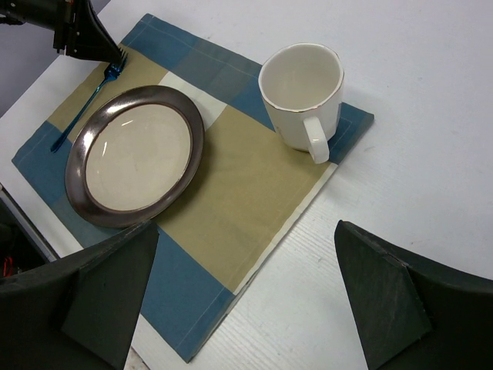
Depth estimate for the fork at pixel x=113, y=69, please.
530 mm

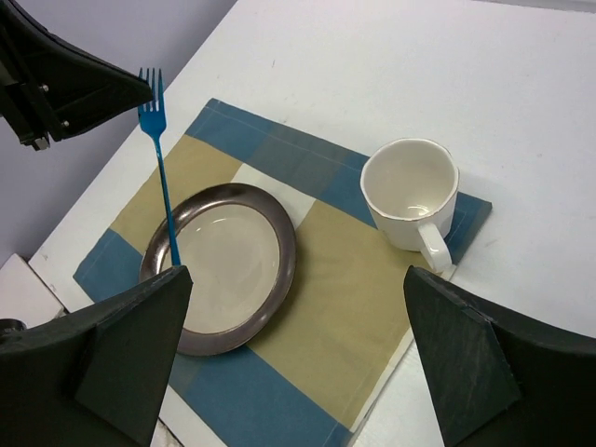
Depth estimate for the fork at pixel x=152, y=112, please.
316 mm

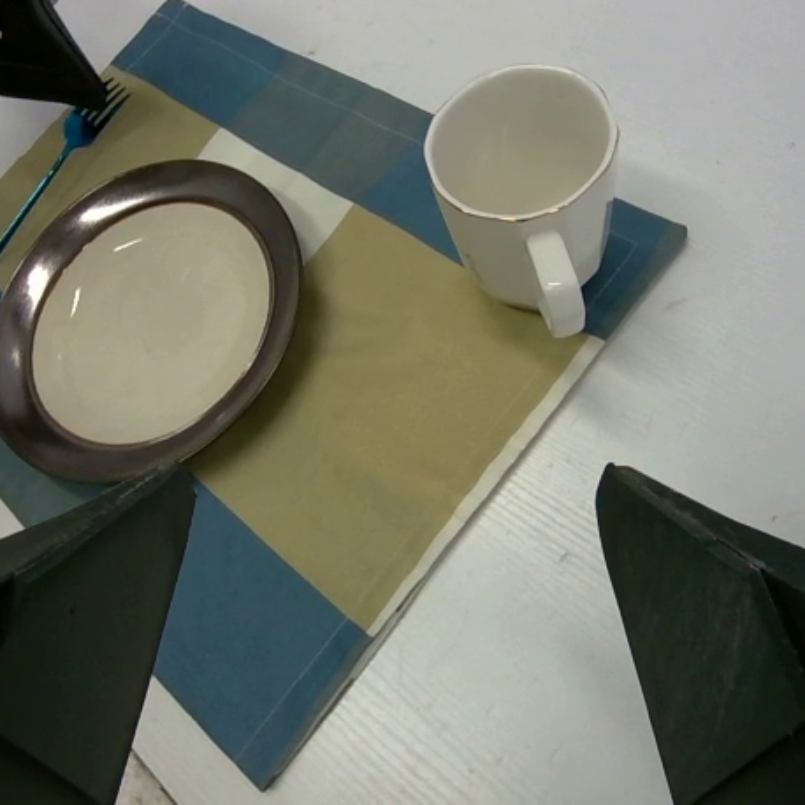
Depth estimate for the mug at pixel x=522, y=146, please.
336 mm

